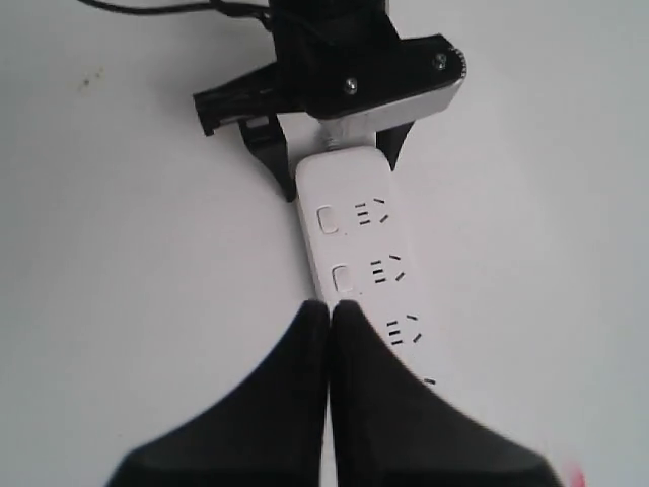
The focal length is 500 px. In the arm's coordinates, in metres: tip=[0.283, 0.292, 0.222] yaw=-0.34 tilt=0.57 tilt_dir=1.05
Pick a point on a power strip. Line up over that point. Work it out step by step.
Power strip: pixel (361, 259)
Going straight down, the gripper lands at: (279, 337)
Gap right in the picture: about 0.052 m
Gap up in the picture: about 0.053 m
Picture right, in the arm's axes = (cos(yaw), sin(yaw)) = (cos(-0.34), sin(-0.34)) = (0.943, -0.333)
Picture up, in the arm's axes = (-sin(yaw), cos(yaw)) = (0.333, 0.943)
Move = gap right * picture right + gap up * picture up = 0.052 * (0.943, -0.333) + 0.053 * (0.333, 0.943) = (0.067, 0.033) m
New position = tip + move = (0.283, 0.292) + (0.067, 0.033) = (0.350, 0.325) m
Distance to move = sqrt(0.067^2 + 0.033^2) = 0.075 m
Lined up already (within 0.02 m)? 0.075 >= 0.02, so no
